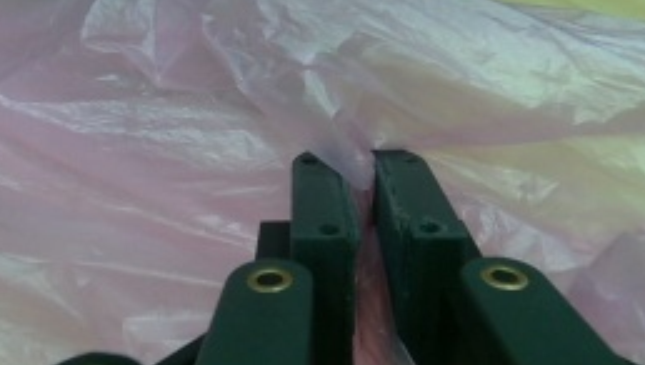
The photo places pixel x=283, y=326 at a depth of 61 mm.
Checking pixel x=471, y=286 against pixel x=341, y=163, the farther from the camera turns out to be pixel x=341, y=163.
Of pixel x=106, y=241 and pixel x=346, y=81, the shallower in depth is pixel x=346, y=81.
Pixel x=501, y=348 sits 58 mm from the camera.
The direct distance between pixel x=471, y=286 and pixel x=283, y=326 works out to 24 mm.
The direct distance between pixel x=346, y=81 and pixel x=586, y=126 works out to 51 mm.
